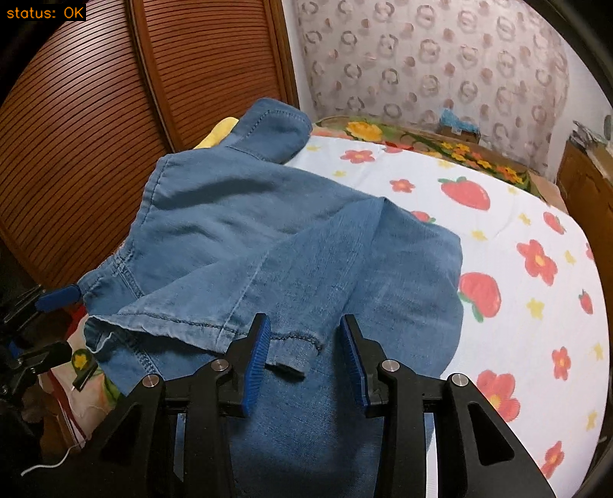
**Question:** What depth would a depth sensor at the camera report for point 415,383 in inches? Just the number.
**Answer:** 2.7

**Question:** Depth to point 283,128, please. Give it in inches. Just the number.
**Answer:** 13.4

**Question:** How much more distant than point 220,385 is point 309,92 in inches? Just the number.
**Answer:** 66.1

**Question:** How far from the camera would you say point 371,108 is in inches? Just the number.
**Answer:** 63.5

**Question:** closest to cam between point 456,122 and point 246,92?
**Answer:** point 246,92

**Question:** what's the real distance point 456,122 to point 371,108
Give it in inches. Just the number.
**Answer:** 27.5

